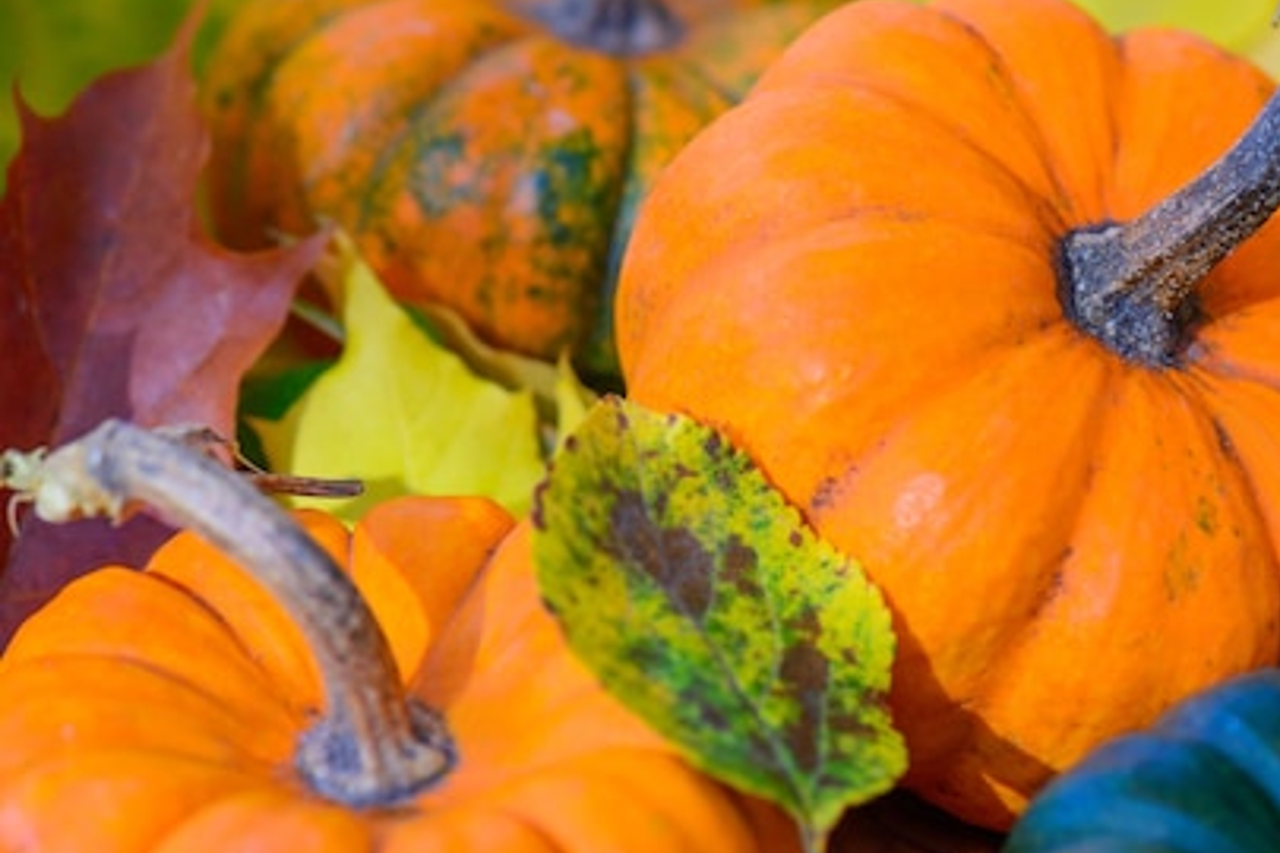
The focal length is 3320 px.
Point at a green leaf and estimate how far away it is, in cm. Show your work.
Location: (719, 611)
Edges: (573, 437), (877, 794)
Size in the image = √((877 - 573)² + (794 - 437)²) = 469 px
Physical size ≈ 4.5 cm
Depth = focal length · physical size / size in the image = 3320 · 4.5 / 469 = 31.9 cm
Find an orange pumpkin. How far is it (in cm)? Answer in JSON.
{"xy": [1069, 358], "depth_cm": 34.1}
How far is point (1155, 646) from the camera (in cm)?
33.3
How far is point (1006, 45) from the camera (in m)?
0.370
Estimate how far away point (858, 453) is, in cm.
33.3
